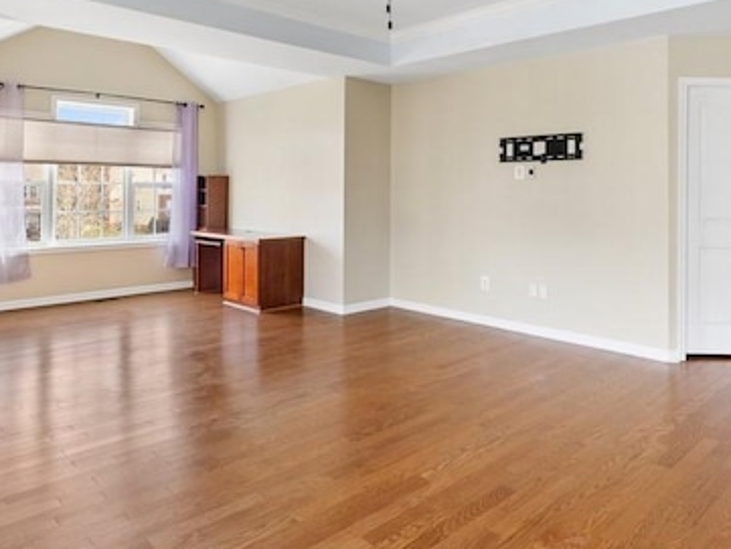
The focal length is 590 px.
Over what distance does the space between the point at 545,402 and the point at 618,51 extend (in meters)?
2.81

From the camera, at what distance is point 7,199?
6.34m

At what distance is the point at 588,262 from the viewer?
484 centimetres

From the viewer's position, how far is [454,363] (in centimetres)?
446

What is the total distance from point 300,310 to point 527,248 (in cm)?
256

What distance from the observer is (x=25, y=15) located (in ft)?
13.1

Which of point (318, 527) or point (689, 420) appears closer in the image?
point (318, 527)

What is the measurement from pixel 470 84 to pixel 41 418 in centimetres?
443

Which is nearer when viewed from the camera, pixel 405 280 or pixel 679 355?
pixel 679 355

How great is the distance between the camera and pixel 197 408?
11.9 feet

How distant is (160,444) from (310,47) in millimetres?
3297

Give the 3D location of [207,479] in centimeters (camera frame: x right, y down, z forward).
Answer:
(-69, 89, 274)

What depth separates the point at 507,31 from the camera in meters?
4.46

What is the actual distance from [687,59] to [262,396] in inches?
153

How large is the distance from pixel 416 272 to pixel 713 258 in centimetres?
292

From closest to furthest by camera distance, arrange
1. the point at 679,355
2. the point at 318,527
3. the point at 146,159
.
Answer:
the point at 318,527 < the point at 679,355 < the point at 146,159

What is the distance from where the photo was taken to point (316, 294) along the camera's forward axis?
6632 mm

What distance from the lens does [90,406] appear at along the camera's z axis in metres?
3.69

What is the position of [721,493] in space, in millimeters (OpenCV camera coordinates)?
(1512, 917, 2496)

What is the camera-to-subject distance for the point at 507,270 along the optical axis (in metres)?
5.48

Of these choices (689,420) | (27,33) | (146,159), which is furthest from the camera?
(146,159)

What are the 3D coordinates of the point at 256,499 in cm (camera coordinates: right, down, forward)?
(-44, 92, 256)

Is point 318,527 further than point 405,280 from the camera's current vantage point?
No
